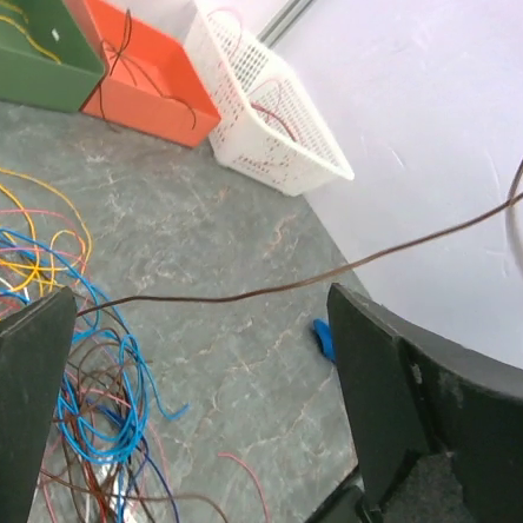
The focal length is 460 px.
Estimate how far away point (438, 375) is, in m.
0.08
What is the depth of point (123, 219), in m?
0.47
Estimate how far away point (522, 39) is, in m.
0.69
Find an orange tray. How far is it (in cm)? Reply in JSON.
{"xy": [156, 66], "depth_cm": 73.4}
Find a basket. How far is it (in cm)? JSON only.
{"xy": [271, 137], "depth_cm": 62.5}
